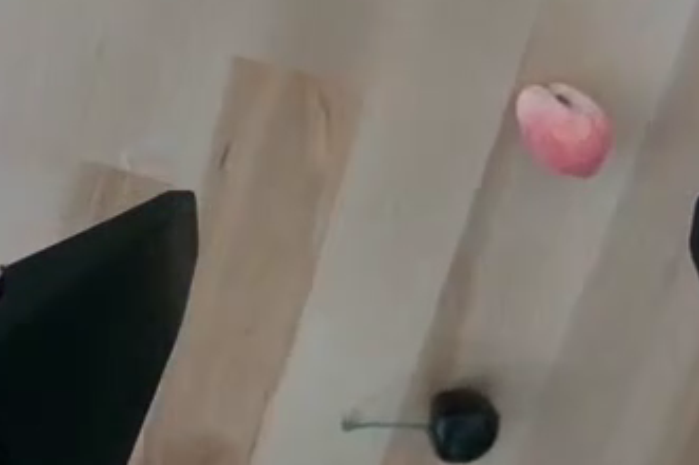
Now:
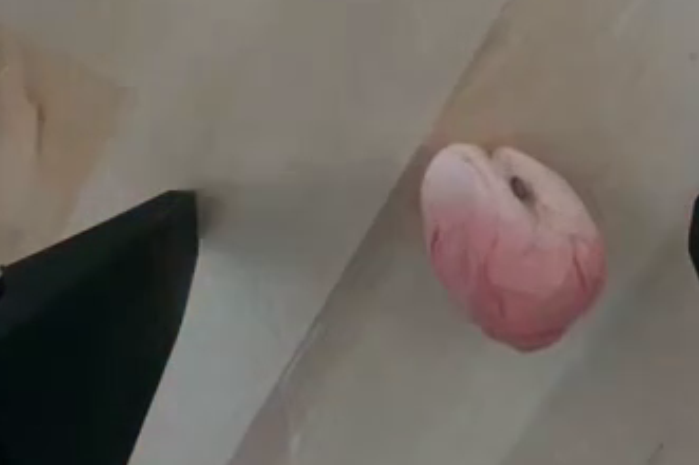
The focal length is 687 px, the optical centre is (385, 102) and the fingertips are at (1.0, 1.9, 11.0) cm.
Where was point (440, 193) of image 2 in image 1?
[525, 111]
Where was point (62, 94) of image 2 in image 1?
[336, 101]
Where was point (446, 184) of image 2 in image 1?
[528, 106]
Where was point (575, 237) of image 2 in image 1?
[592, 115]
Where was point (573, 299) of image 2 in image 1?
[598, 142]
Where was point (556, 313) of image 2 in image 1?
[591, 151]
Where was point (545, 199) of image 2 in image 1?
[575, 101]
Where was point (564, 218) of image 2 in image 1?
[586, 107]
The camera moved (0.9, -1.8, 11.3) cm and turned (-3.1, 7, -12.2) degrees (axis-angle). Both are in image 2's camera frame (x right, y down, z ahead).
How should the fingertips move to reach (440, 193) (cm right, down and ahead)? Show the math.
Match in image 1: (525, 111)
Lens distortion: small
Corrected for the turn = (525, 111) rotated by (3.1, -7, 12.2) degrees = (439, 94)
Shift in y = 94 - 193 = -99 px
Pixels from centre = 94 - 102 = -8 px
Depth = (focal length · move down - pixels from centre · move ahead) / shift = (687 · (-1.8) - (-8) · 11.3) / (-99) = (-1236.6 - (-90.4)) / (-99) = -1146.2 / (-99) = 11.6 cm
Right of the camera = (x - centre x) · depth / focal length = (440 - 385) · 11.6 / 687 = 0.9 cm
Down from the camera = (y - centre y) · depth / focal length = (193 - 102) · 11.6 / 687 = 1.5 cm
From the fingertips = (right, down, depth) - fingertips = (0.9, 1.5, 11.6) - (1.0, 1.9, 11.0) = (-0.1, -0.4, 0.6) cm
If I closed now, would that point be between the fingertips? maybe
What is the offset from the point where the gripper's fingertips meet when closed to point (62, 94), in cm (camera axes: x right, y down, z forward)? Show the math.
Match in image 1: (336, 101)
Lens distortion: small
Corrected for the turn = (336, 101) rotated by (3.1, -7, 12.2) degrees = (256, 44)
Shift in x = 256 - 62 = 194 px
Pixels from centre = 256 - 385 = -129 px
Depth = (focal length · move right - pixels from centre · move ahead) / shift = (687 · 0.9 - (-129) · 11.3) / 194 = (618.3 - (-1457.7)) / 194 = 2076 / 194 = 10.7 cm
Right of the camera = (x - centre x) · depth / focal length = (62 - 385) · 10.7 / 687 = -5.0 cm
Down from the camera = (y - centre y) · depth / focal length = (94 - 102) · 10.7 / 687 = -0.1 cm
From the fingertips = (right, down, depth) - fingertips = (-5.0, -0.1, 10.7) - (1.0, 1.9, 11.0) = (-6.0, -2.0, -0.3) cm
If I closed now, would that point be between the fingertips? no
